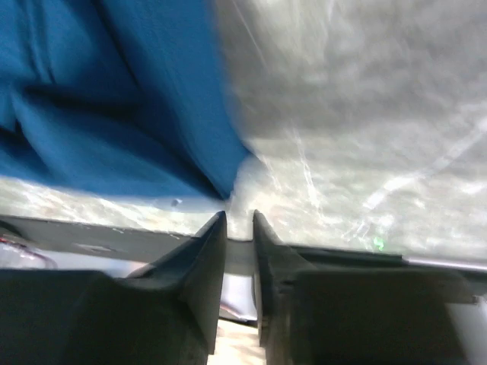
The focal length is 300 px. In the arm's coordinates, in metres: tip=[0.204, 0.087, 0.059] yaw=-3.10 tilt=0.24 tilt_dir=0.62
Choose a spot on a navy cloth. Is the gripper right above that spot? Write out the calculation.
Navy cloth: pixel (114, 102)
Going straight down, the gripper lands at: (257, 143)
Error right in the image ~ -0.077 m
Error up in the image ~ 0.024 m
Image right, in the arm's axes = (cos(yaw), sin(yaw)) = (cos(-3.10), sin(-3.10)) = (-0.999, -0.042)
Image up, in the arm's axes = (-sin(yaw), cos(yaw)) = (0.042, -0.999)
Move = error right * image right + error up * image up = -0.077 * (-0.999, -0.042) + 0.024 * (0.042, -0.999) = (0.078, -0.021) m
New position = tip + move = (0.204, 0.087) + (0.078, -0.021) = (0.282, 0.066) m
Length of the move = sqrt(0.078**2 + (-0.021)**2) = 0.081 m
Lined up (within 0.02 m)? 0.081 >= 0.02, so no
